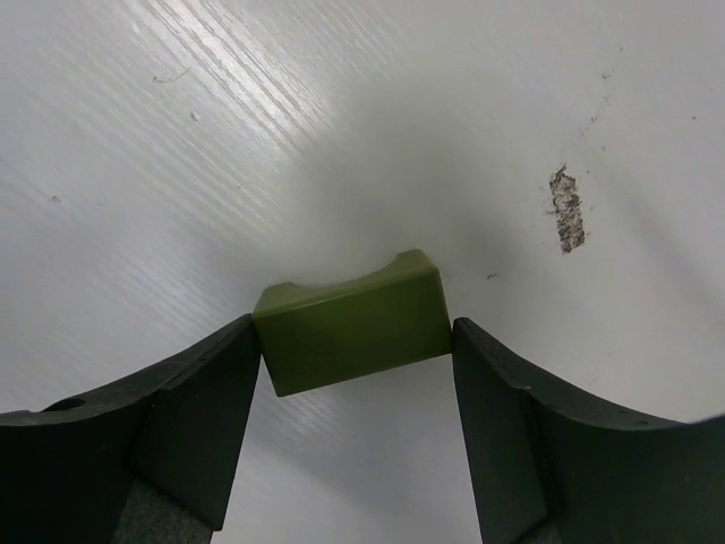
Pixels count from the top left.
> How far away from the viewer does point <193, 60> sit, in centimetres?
About 14.2 cm
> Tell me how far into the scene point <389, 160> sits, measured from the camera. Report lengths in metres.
About 0.155 m
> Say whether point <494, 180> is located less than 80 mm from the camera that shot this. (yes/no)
No
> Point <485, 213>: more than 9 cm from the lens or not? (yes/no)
Yes
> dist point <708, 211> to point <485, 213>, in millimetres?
About 88 mm
